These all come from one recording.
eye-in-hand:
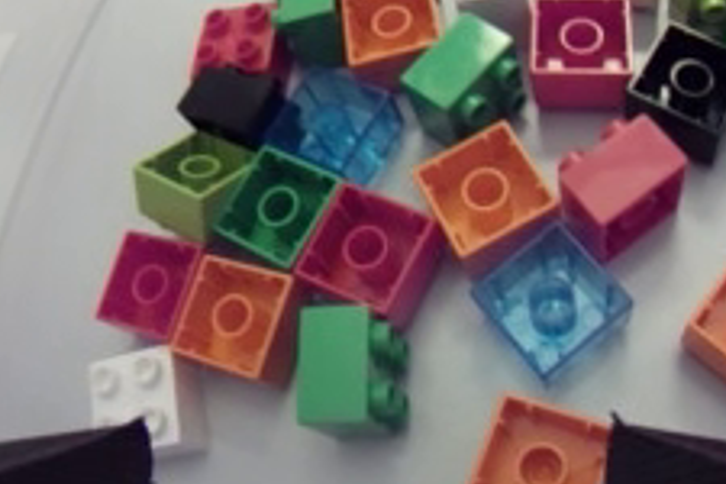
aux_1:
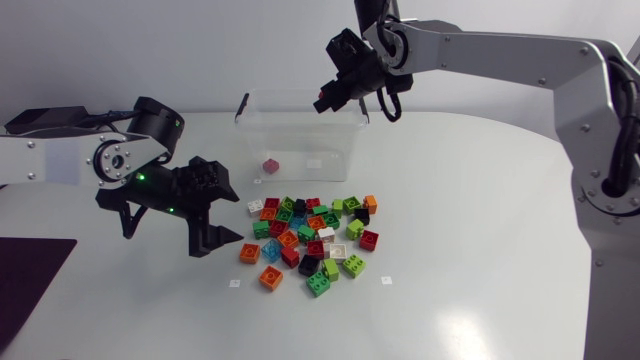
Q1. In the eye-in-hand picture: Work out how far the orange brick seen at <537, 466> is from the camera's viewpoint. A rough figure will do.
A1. 7 in

